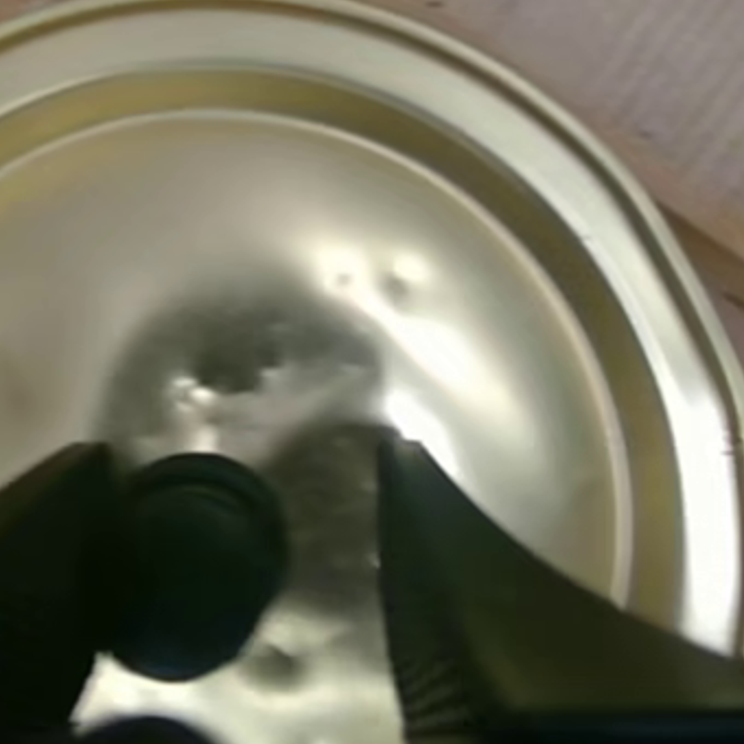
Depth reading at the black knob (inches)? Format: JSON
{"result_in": 4.6}
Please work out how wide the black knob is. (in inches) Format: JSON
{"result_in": 1.0}
